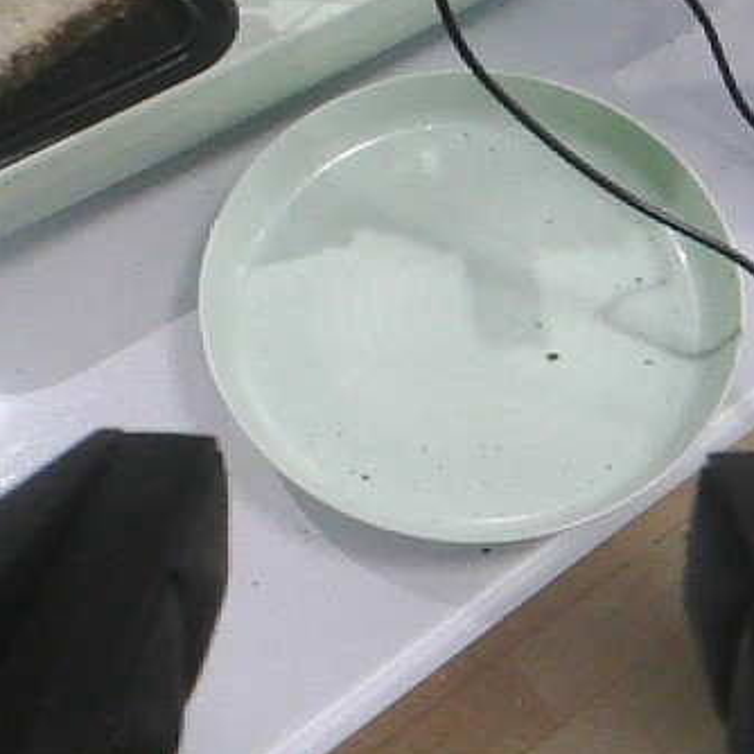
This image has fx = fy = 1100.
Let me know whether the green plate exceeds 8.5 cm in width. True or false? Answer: True
